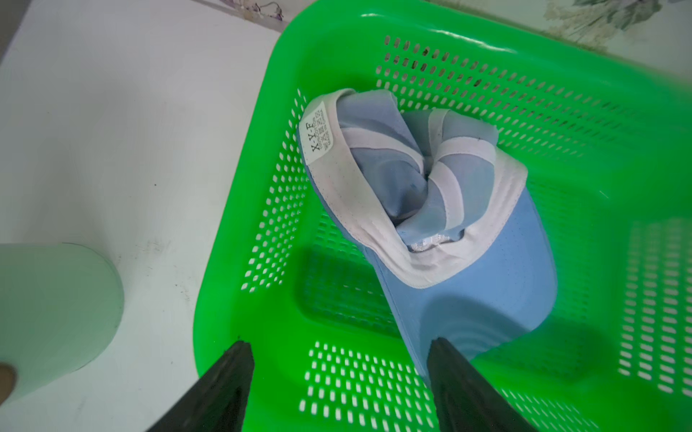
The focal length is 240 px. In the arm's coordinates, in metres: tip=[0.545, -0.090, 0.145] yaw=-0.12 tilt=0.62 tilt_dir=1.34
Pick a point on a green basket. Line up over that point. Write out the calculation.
Green basket: at (589, 117)
Spot straight below the gripper: (330, 293)
Error right in the picture ~ 0.200 m
Error up in the picture ~ 0.134 m
Picture right, in the arm's axes = (cos(yaw), sin(yaw)) = (cos(-0.12), sin(-0.12)) = (0.993, -0.120)
Picture up, in the arm's axes = (-sin(yaw), cos(yaw)) = (0.120, 0.993)
Move = error right * picture right + error up * picture up = 0.200 * (0.993, -0.120) + 0.134 * (0.120, 0.993) = (0.215, 0.109) m
Target = tip + move = (0.545, -0.090) + (0.215, 0.109) = (0.760, 0.019) m
Length of the move = sqrt(0.215**2 + 0.109**2) = 0.241 m
Already lined up (within 0.02 m)? 0.241 >= 0.02, so no
